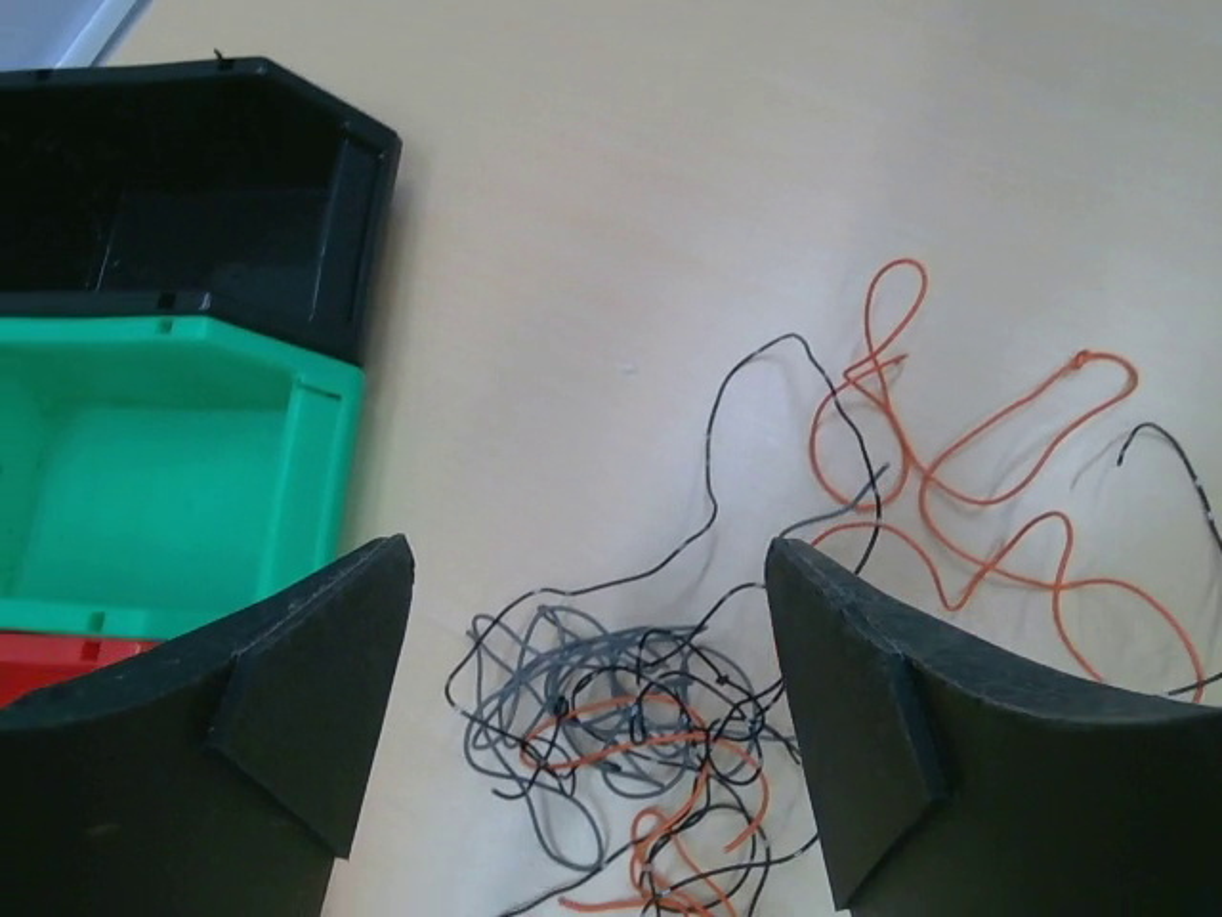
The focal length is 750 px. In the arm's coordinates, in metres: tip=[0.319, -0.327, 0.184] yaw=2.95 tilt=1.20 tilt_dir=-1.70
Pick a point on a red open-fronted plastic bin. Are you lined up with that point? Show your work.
Red open-fronted plastic bin: at (35, 660)
Where the gripper would land, going straight down: (667, 629)
Gap right in the image ~ -0.213 m
Gap up in the image ~ -0.015 m
Image right, in the arm's axes = (cos(yaw), sin(yaw)) = (cos(2.95), sin(2.95)) = (-0.982, 0.190)
Image up, in the arm's axes = (-sin(yaw), cos(yaw)) = (-0.190, -0.982)
Move = gap right * image right + gap up * image up = -0.213 * (-0.982, 0.190) + (-0.015) * (-0.190, -0.982) = (0.212, -0.026) m
Target = tip + move = (0.319, -0.327) + (0.212, -0.026) = (0.531, -0.353) m
Length of the move = sqrt(0.212**2 + (-0.026)**2) = 0.214 m
Lined up (within 0.02 m)? 0.214 >= 0.02, so no
